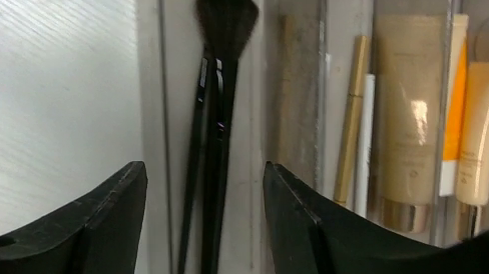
If you trim the photo inward from its left edge, which gets cut off first, the gold stick at (355, 106) or the orange tube at (454, 106)? Return JSON.
Answer:
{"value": "the gold stick"}
If paper is unrolled rightward across the image from beyond both, which of the gold stick at (355, 106) or the orange tube at (454, 106) vanishes under it second? Return JSON.
Answer:
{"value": "the orange tube"}
Were the photo reflected across its horizontal midline, where would the tray at (147, 76) end up, left or right? Return JSON.
Answer:
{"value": "left"}
Suppose a robot drags the tray at (147, 76) a little to the right. Relative to the image, is that toward the centre or away from the centre? Return JSON.
Answer:
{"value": "toward the centre"}
